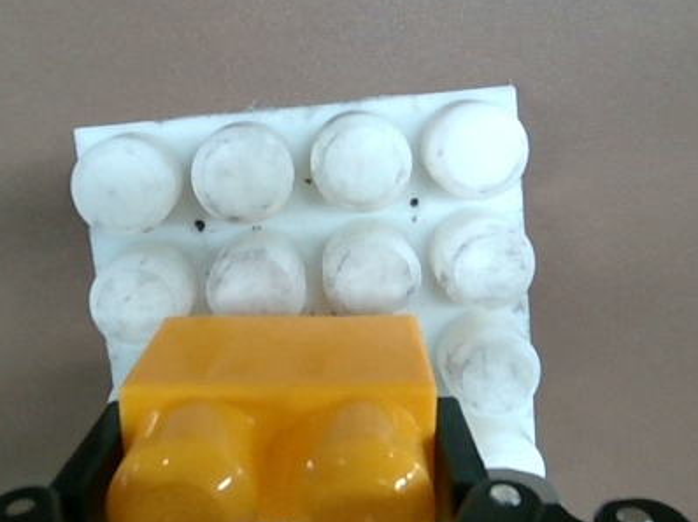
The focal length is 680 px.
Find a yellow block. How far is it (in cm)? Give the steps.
Location: (262, 421)
Opposite edges: (124, 447), (431, 444)
Span in pixels = √((431 − 124)² + (447 − 444)²) = 307 px
Physical span ≈ 5.9 cm
Distance from the camera = focal length × physical span / span in pixels = 680 × 5.9 / 307 = 13.1 cm
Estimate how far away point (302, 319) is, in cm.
16.6
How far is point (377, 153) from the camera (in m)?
0.180
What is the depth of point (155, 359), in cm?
14.5
